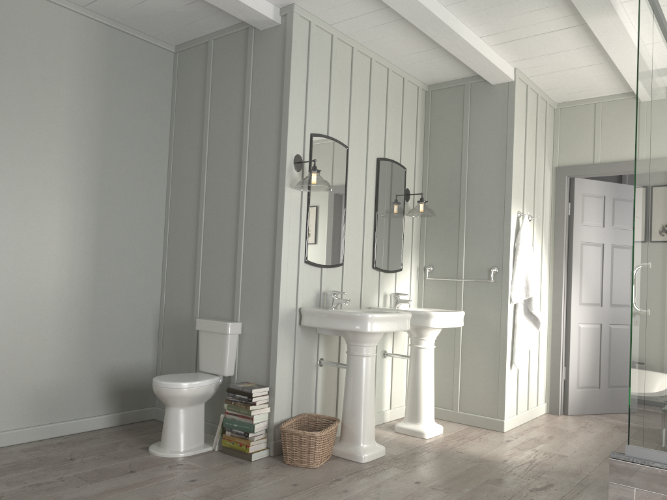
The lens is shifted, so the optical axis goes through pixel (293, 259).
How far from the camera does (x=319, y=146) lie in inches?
148

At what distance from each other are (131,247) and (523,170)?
310 centimetres

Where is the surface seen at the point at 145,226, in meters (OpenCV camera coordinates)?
(-1.07, -0.23, 4.16)

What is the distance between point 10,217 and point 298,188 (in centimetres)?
173

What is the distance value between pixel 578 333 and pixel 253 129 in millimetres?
3442

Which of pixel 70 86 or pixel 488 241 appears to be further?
pixel 488 241

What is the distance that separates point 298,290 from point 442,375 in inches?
68.8

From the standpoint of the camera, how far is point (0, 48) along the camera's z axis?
337cm

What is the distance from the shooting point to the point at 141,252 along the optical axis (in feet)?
13.5

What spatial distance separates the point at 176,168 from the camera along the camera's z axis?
4.24 metres

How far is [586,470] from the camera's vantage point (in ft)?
11.5

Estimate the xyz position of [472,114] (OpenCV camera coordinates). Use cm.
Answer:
(145, -117, 465)

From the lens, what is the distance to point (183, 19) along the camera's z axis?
386 centimetres

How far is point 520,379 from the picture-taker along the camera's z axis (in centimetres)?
457

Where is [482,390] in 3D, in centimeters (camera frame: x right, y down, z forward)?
(147, 102, 446)

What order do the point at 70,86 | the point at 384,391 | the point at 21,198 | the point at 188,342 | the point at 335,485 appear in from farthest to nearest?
1. the point at 384,391
2. the point at 188,342
3. the point at 70,86
4. the point at 21,198
5. the point at 335,485

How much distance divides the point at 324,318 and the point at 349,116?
149 cm

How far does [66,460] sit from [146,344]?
1100 millimetres

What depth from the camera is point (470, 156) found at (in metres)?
4.64

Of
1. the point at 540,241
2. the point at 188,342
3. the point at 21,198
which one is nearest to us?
the point at 21,198

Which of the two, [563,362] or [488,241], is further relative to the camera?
[563,362]

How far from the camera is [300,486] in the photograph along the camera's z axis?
2996 millimetres

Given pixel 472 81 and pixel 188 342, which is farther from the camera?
pixel 472 81
